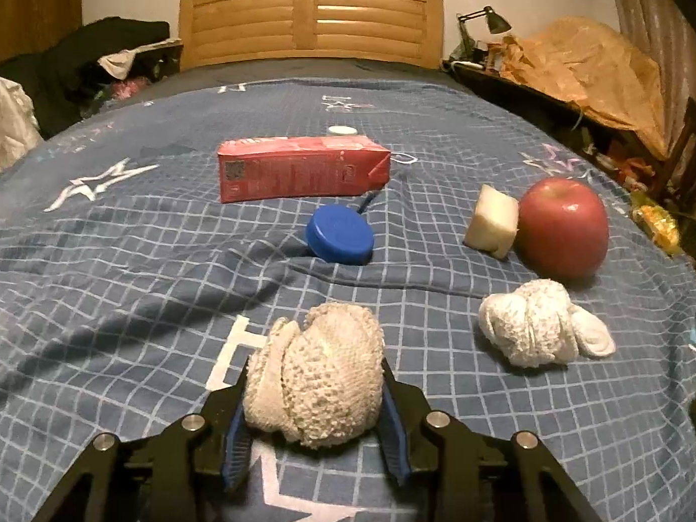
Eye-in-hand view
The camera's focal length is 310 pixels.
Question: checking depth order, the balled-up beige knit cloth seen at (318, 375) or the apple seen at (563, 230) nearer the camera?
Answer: balled-up beige knit cloth

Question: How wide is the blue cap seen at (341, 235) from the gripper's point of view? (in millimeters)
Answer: 40

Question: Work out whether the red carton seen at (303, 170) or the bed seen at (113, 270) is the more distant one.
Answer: red carton

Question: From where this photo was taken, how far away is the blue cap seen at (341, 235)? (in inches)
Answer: 6.7

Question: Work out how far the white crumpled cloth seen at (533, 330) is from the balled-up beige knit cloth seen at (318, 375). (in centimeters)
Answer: 9.8

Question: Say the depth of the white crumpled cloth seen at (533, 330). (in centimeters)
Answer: 11.0

